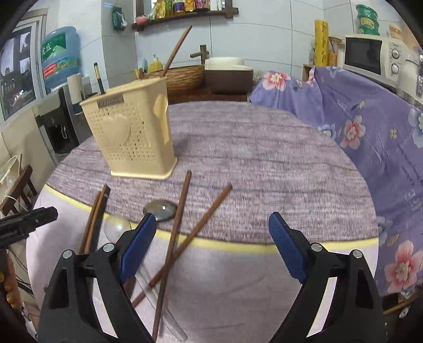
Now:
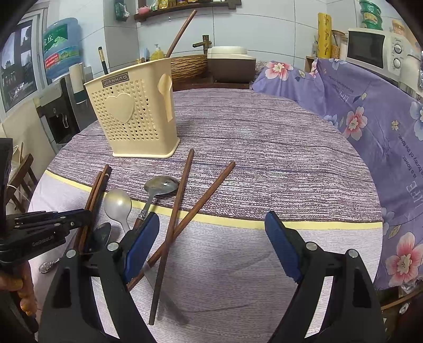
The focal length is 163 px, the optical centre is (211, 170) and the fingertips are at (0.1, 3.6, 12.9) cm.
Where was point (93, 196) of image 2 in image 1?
[93, 217]
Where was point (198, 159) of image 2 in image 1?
[195, 181]
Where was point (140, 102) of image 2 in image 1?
[136, 124]
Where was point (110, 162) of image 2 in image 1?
[109, 181]
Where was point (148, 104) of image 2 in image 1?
[144, 127]
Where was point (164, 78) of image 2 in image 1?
[160, 99]
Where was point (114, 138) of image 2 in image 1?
[112, 158]
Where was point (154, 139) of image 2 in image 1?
[151, 160]
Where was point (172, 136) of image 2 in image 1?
[169, 157]
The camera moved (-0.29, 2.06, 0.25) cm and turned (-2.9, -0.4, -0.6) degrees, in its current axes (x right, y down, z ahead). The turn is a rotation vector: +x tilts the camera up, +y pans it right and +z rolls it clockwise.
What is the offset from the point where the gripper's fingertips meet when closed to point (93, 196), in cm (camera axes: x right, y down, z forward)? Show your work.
Same point in image 1: (93, 217)
Lens distortion: too large to triangulate
Estimated depth ≈ 19.1 cm
Right of the camera ≈ -17.4 cm
Down from the camera ≈ 3.8 cm
From the fingertips = (right, down, depth) - fingertips = (-17.4, 3.8, 19.1) - (0.1, 3.6, 12.9) = (-17.5, 0.2, 6.2) cm
Between the fingers? no
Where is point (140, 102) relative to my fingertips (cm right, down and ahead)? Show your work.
Same point in image 1: (136, 124)
Lens distortion: too large to triangulate
Estimated depth ≈ 19.5 cm
Right of the camera ≈ -9.9 cm
Down from the camera ≈ -9.4 cm
From the fingertips = (right, down, depth) - fingertips = (-9.9, -9.4, 19.5) - (0.1, 3.6, 12.9) = (-10.0, -13.0, 6.6) cm
Between the fingers? no
